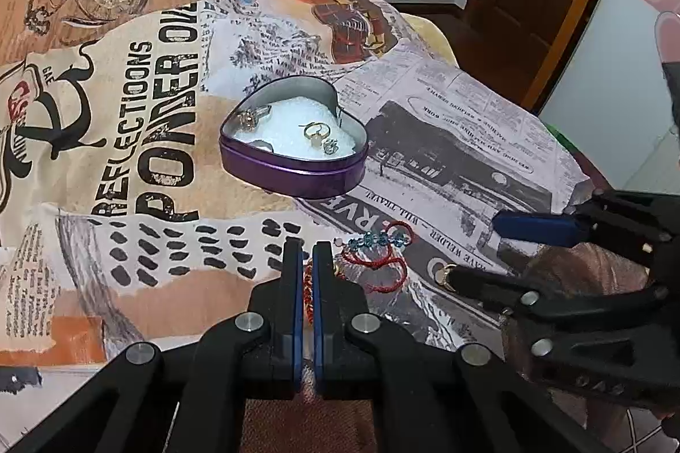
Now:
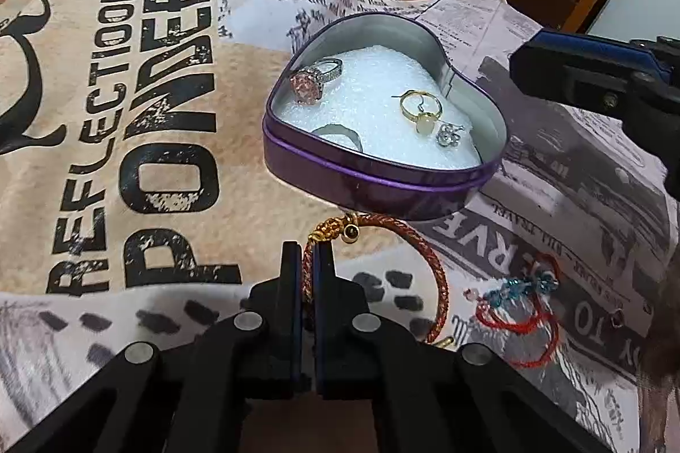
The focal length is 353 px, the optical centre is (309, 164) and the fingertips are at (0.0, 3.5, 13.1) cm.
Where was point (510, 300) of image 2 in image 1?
[368, 247]
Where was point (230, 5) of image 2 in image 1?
[209, 71]
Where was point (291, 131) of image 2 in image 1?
[235, 142]
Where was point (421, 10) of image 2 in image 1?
[348, 70]
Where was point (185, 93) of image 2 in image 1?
[178, 122]
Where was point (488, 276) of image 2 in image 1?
[353, 231]
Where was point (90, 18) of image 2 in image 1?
[120, 75]
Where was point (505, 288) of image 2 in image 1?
[363, 239]
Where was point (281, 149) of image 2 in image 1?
[228, 152]
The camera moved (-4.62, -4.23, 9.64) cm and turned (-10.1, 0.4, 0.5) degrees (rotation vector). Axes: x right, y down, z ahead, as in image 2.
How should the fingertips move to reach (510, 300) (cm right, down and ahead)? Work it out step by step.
In image 1: (368, 247)
Lens distortion: too large to triangulate
Depth by eye ≈ 11.8 cm
Right of the camera ≈ 8.1 cm
Down from the camera ≈ 5.5 cm
Offset = (right, down, depth) − fingertips = (8.1, 5.5, 11.8) − (0.0, 3.5, 13.1) = (8.1, 2.0, -1.3) cm
Between the fingers? no
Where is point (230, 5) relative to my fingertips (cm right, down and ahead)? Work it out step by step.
In image 1: (209, 71)
Lens distortion: significant, but it mostly cancels in the depth
Corrected for the turn = (209, 71) rotated by (10.1, -0.4, -0.5) degrees = (199, 1)
Shift in x = 199 − 230 = -31 px
Pixels from centre = 199 − 309 = -110 px
Depth = (focal length × move right − pixels from centre × move ahead) ÷ shift = (353 × (-4.62) − (-110) × 9.64) ÷ (-31) = (-1630.86 − (-1060.4)) ÷ (-31) = -570.46 ÷ (-31) = 18.4 cm
Right of the camera ≈ -4.6 cm
Down from the camera ≈ -9.1 cm
Offset = (right, down, depth) − fingertips = (-4.6, -9.1, 18.4) − (0.0, 3.5, 13.1) = (-4.6, -12.6, 5.3) cm
Between the fingers? no
